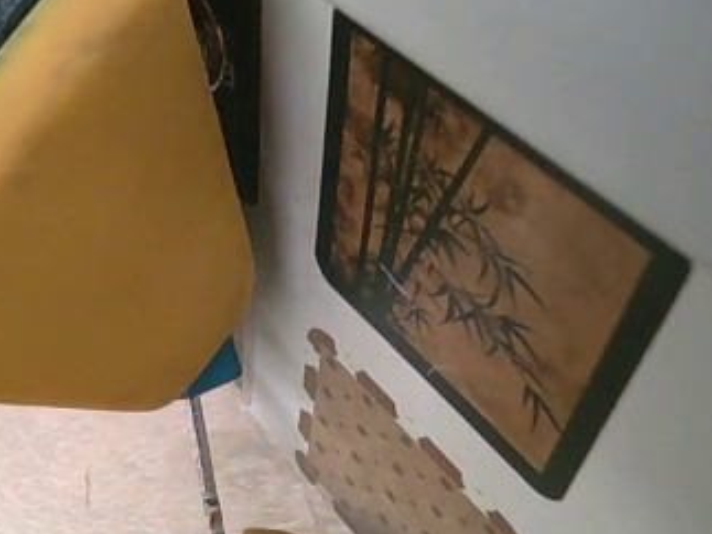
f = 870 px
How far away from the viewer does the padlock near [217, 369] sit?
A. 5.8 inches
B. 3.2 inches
B

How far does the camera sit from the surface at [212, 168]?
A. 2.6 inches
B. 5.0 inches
A

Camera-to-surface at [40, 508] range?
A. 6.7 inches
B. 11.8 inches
A

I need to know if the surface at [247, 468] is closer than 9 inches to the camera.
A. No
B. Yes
B

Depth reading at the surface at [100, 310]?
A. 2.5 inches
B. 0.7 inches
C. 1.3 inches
A

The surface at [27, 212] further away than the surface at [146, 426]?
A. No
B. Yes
A

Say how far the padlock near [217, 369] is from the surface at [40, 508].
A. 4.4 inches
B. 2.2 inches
A

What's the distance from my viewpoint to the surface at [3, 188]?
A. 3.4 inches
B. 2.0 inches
B

